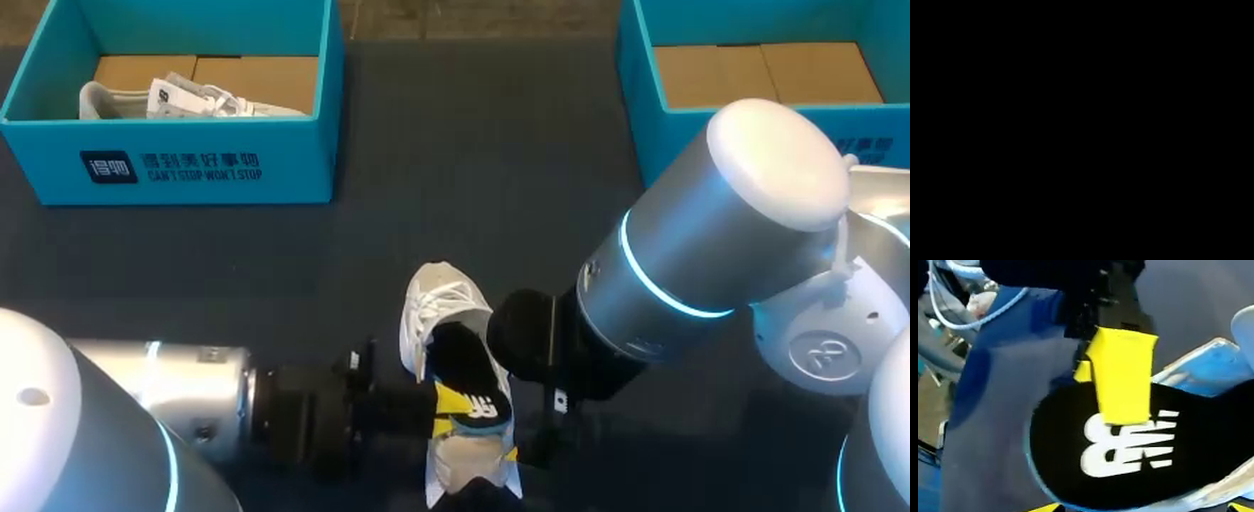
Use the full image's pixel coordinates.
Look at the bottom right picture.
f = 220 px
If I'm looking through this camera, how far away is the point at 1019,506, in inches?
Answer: 8.1 inches
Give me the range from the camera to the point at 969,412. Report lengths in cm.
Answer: 29.4 centimetres
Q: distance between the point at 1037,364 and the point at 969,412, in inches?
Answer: 4.8 inches
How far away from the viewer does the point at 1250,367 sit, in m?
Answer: 0.110 metres
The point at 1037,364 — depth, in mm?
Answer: 302 millimetres
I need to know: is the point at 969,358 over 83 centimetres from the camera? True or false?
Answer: false
